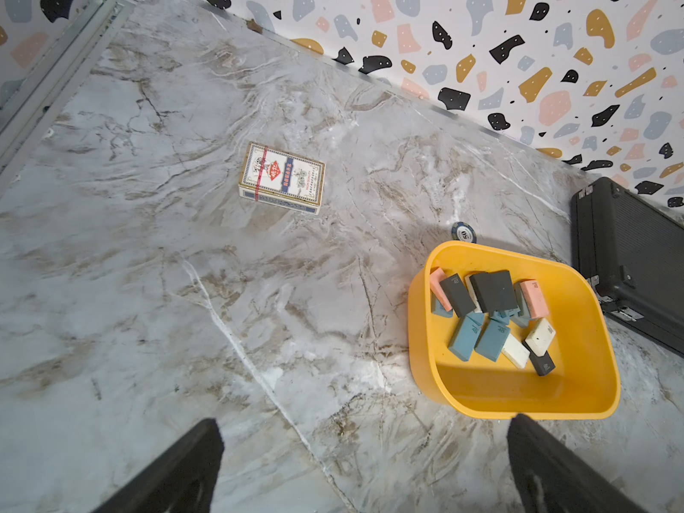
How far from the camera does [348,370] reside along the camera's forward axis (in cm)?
29.1

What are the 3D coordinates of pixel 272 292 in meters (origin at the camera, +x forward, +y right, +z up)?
(0.301, -0.069, -0.035)

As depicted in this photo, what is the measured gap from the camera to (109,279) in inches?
10.67

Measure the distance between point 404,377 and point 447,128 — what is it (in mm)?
382

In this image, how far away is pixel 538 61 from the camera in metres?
0.434

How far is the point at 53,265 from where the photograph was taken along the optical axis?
266 mm

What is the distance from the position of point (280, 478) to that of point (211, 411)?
0.079 metres

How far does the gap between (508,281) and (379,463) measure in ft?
0.792

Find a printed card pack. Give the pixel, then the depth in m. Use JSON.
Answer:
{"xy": [282, 178], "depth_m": 0.333}

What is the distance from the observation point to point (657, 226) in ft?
1.422

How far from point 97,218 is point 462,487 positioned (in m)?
0.428

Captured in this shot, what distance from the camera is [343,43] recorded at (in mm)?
466

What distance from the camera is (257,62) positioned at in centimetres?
41.6

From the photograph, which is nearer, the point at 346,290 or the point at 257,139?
the point at 346,290

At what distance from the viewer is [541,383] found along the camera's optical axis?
13.22 inches

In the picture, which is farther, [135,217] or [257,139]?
[257,139]

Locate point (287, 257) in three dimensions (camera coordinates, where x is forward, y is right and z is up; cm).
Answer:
(32.0, -5.8, -0.2)

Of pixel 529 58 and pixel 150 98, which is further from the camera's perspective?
pixel 529 58
